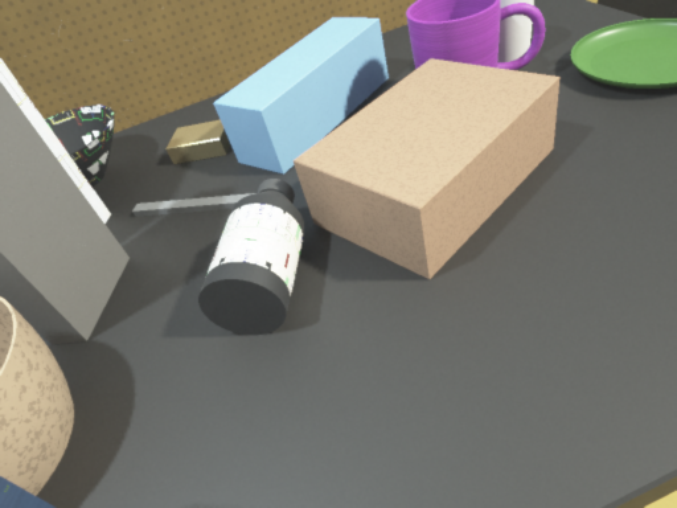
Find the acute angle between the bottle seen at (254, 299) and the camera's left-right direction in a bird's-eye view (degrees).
85

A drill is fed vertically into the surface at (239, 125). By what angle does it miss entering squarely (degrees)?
90

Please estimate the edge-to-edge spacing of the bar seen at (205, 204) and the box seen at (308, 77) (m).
0.035

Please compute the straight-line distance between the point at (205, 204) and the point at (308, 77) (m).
0.153

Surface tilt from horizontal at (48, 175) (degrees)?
90

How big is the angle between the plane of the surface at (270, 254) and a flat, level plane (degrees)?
46

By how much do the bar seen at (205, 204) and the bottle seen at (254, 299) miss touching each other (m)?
0.026

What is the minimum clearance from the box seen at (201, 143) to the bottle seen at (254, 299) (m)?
0.141

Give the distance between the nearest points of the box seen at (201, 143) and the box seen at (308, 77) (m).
0.026

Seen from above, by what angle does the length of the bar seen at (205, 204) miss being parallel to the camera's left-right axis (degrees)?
9

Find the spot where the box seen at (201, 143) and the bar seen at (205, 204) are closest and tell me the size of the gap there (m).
0.074

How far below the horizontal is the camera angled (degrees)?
42

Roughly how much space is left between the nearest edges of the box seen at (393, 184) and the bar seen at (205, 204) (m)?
0.054

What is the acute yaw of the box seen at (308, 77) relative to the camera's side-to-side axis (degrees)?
54

